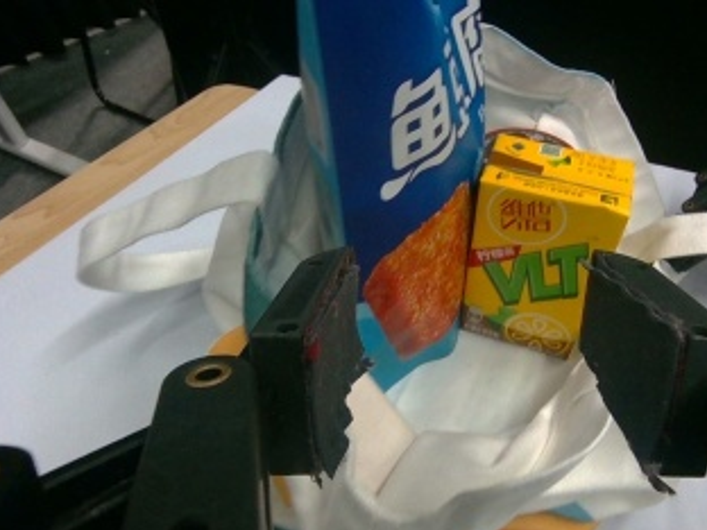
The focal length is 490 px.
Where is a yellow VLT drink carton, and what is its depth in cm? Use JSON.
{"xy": [544, 243], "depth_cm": 22.2}
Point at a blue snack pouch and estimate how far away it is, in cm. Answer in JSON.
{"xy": [399, 148], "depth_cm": 16.0}
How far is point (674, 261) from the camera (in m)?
0.284
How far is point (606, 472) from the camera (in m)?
0.177
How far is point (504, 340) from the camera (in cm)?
27.7
